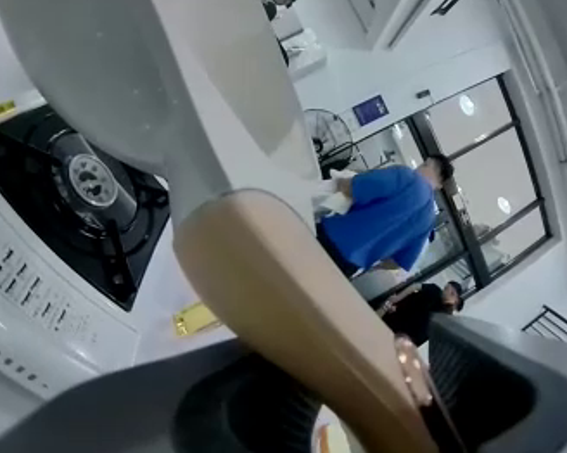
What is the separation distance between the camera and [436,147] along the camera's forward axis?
3.38 meters

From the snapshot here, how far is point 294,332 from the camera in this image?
0.249 ft

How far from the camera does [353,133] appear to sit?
10.798 ft

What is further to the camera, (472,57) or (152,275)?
(472,57)

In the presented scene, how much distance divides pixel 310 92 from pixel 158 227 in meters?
3.38

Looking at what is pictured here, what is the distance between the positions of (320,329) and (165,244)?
18.68 inches

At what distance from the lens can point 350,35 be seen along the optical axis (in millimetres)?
2931

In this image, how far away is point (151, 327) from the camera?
375 mm

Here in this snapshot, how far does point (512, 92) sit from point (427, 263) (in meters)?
3.39

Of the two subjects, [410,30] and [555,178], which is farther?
[555,178]

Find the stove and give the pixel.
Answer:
[47,220]

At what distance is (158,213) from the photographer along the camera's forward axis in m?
0.39

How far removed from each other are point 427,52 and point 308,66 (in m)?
1.77

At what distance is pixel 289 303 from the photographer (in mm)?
74

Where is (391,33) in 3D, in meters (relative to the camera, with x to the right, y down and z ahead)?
(1.157, -2.359, 2.476)

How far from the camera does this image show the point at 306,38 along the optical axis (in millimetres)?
2805

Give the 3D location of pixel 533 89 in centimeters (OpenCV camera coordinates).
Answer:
(381.0, -219.5, 250.7)

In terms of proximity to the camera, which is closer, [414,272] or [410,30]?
[410,30]
